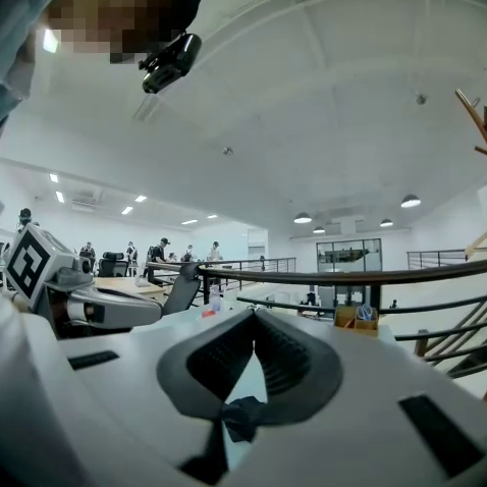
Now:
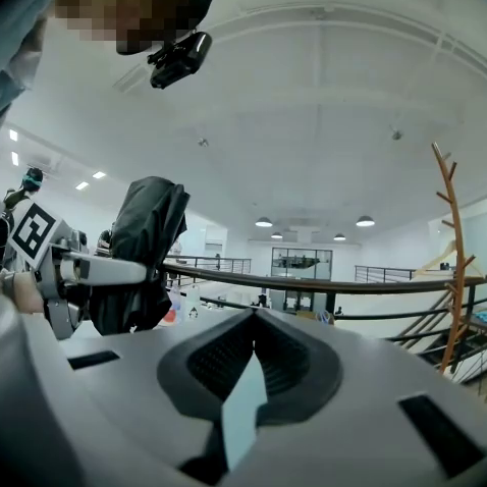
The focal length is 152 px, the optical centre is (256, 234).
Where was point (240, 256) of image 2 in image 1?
[284, 255]
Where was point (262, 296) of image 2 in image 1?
[310, 295]
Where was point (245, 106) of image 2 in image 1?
[259, 107]
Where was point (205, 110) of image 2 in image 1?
[223, 120]
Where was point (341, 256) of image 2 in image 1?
[391, 243]
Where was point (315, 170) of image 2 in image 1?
[346, 155]
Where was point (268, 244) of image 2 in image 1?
[311, 239]
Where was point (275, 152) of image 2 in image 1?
[301, 145]
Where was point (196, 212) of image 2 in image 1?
[234, 218]
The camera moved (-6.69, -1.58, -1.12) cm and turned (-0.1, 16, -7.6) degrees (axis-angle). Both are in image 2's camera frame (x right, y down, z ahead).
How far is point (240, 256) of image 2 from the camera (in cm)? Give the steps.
In image 1: (284, 255)
Lens distortion: small
Corrected for the turn = (284, 255) rotated by (0.1, -16, 7.6) degrees = (238, 255)
Parallax in x = 238 − 240 = -2 px, too small to triangulate
Estimated depth ≈ 635.1 cm
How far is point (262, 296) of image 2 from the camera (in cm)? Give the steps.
In image 1: (310, 295)
Lens distortion: small
Corrected for the turn = (310, 295) rotated by (0.1, -16, 7.6) degrees = (258, 295)
Parallax in x = 258 − 262 = -4 px, too small to triangulate
Estimated depth ≈ 817.3 cm
